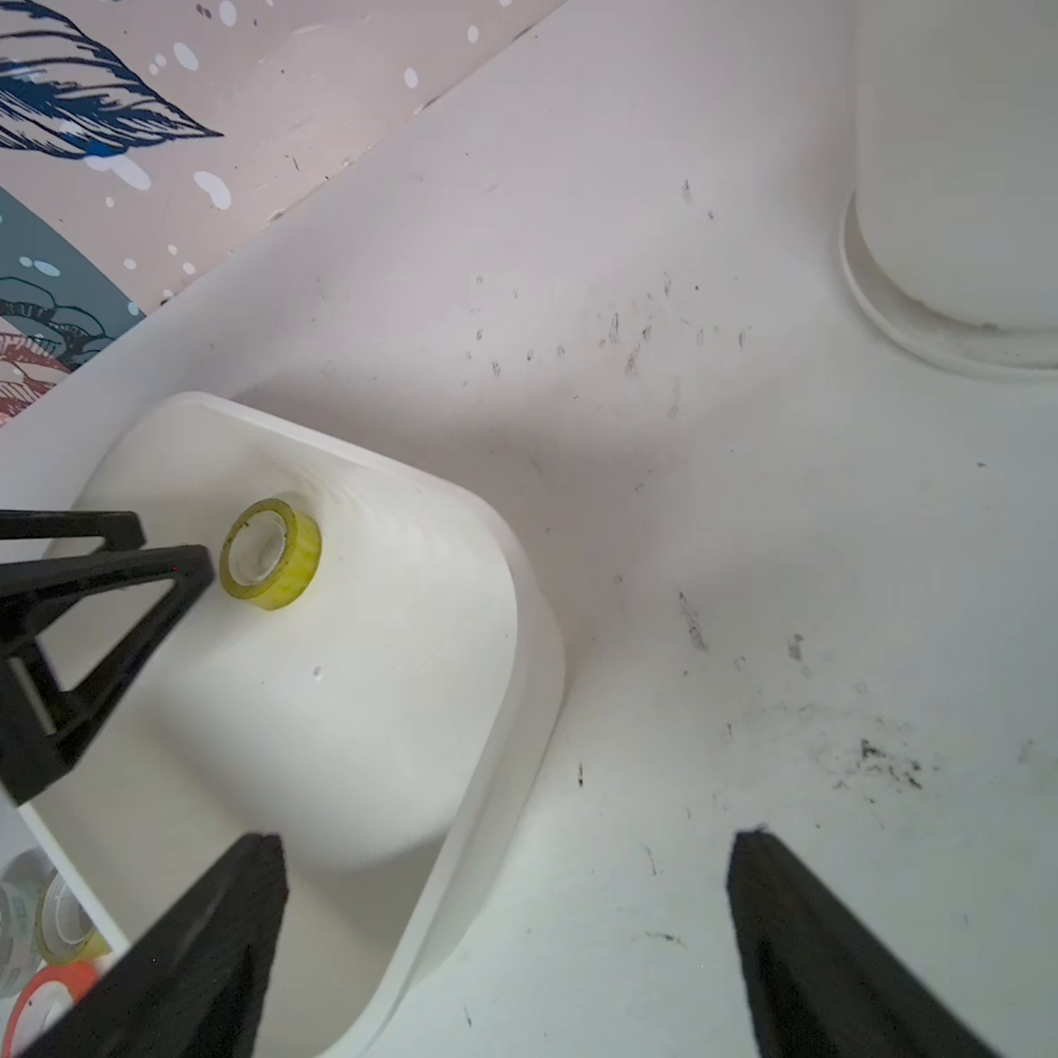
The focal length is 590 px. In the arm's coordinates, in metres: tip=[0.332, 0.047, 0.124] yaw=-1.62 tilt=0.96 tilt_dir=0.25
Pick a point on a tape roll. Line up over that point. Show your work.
Tape roll: at (260, 585)
Spot straight below the gripper: (643, 840)
Error right in the picture ≈ -0.166 m
Error up in the picture ≈ 0.096 m
Picture right, in the arm's axes = (cos(yaw), sin(yaw)) = (cos(-1.62), sin(-1.62)) = (-0.049, -0.999)
Picture up, in the arm's axes = (-sin(yaw), cos(yaw)) = (0.999, -0.049)
Move = error right × picture right + error up × picture up = -0.166 × (-0.049, -0.999) + 0.096 × (0.999, -0.049) = (0.104, 0.161) m
New position = tip + move = (0.332, 0.047) + (0.104, 0.161) = (0.436, 0.208) m
Distance to move = √(0.104² + 0.161²) = 0.192 m
Lined up before moving (within 0.02 m)? 0.192 ≥ 0.02, so no
